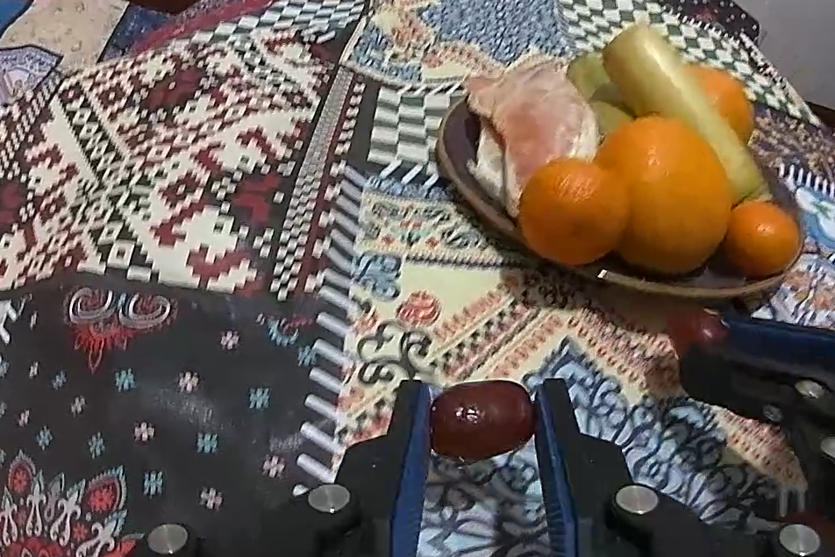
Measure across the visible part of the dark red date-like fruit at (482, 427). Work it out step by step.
Real size ≈ 1.8 cm
Endpoints: (482, 382), (482, 459)
Apparent size = 459 - 382 = 77 px
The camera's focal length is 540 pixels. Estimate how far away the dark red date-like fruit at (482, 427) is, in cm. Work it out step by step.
Depth = focal length · real size / apparent size = 540 · 1.8 / 77 = 12.6 cm
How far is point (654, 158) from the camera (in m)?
0.191
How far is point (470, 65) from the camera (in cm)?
34.8
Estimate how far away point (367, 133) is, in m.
0.259
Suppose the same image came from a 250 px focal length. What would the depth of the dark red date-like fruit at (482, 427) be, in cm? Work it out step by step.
Depth = focal length · real size / apparent size = 250 · 1.8 / 77 = 5.8 cm
